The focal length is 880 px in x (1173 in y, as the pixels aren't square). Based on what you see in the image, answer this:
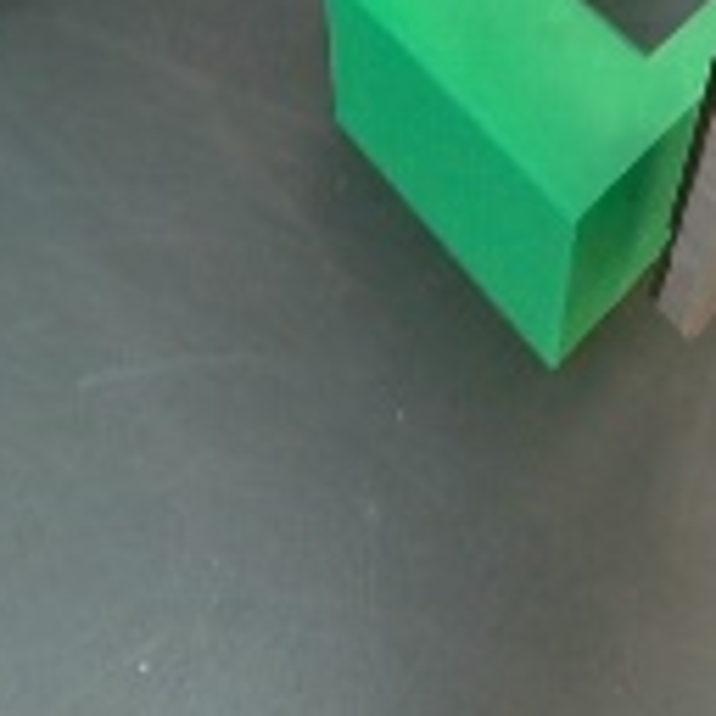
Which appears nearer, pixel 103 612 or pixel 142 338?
pixel 103 612

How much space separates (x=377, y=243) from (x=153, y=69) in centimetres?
5.9

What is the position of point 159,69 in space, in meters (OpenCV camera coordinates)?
(-0.041, -0.045, 0.184)

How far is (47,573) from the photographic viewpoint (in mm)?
138

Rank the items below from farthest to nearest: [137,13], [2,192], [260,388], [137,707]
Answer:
[137,13]
[2,192]
[260,388]
[137,707]

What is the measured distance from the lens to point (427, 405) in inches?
5.76

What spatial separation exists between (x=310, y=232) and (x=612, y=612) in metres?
0.07

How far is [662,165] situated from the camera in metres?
0.14

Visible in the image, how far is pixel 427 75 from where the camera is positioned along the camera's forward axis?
14.0 centimetres

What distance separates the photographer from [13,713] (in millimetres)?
130

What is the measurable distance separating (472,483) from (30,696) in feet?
0.22

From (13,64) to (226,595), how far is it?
0.339 ft

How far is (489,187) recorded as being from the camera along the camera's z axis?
5.45 inches

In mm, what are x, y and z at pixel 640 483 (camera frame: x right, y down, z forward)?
(45, 15, 138)

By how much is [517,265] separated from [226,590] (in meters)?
0.06

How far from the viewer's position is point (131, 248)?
6.45 inches

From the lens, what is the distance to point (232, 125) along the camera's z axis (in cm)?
17.6

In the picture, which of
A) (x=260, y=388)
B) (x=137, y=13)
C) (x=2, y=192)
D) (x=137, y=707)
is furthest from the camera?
(x=137, y=13)

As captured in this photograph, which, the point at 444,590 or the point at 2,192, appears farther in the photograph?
the point at 2,192

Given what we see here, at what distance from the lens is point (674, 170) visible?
0.14 meters

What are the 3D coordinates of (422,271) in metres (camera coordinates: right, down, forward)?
(0.012, -0.012, 0.158)

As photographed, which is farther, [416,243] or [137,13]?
[137,13]

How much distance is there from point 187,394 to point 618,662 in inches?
2.97
